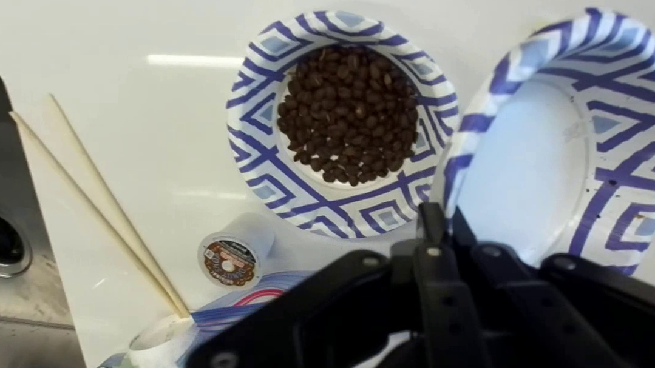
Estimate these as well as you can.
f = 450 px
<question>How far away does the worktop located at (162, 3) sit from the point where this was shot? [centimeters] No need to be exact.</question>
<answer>31 centimeters</answer>
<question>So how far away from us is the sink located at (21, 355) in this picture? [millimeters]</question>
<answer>708 millimeters</answer>
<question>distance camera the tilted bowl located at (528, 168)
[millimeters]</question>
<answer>194 millimeters</answer>
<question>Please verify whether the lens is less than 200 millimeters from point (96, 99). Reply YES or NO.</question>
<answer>NO</answer>
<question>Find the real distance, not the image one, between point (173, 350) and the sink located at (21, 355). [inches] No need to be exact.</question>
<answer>20 inches</answer>
